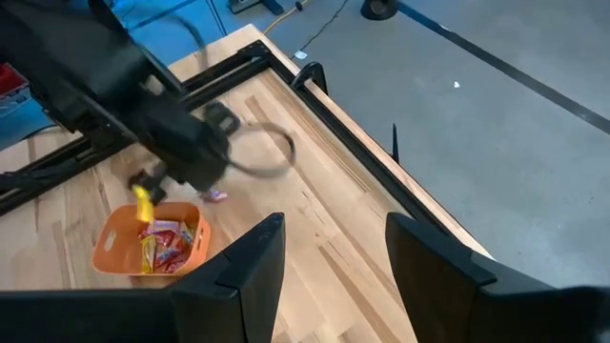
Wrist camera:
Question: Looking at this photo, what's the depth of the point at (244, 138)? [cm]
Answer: 58.7 centimetres.

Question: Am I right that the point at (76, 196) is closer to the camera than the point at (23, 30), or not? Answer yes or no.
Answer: No.

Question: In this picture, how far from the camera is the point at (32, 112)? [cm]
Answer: 185.9 centimetres.

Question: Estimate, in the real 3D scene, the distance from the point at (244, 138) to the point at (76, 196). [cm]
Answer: 33.1 centimetres.

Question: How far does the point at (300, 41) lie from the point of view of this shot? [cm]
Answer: 210.9 centimetres.

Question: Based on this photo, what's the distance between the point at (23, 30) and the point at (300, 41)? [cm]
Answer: 200.0 centimetres.

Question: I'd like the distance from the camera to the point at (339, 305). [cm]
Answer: 41.0 centimetres.

